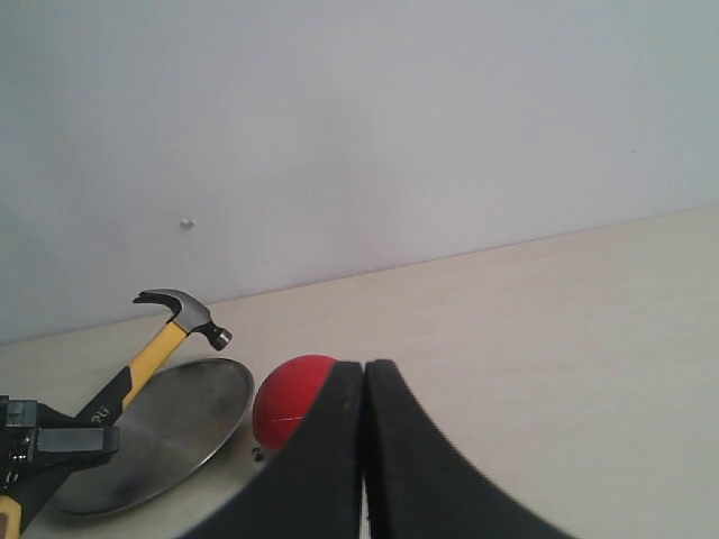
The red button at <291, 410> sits 401 mm from the camera.
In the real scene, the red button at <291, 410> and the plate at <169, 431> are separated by 208 mm, point to point.
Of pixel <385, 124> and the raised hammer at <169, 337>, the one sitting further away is pixel <385, 124>.
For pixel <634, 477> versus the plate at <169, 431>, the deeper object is the plate at <169, 431>.
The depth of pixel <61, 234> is 785 mm.
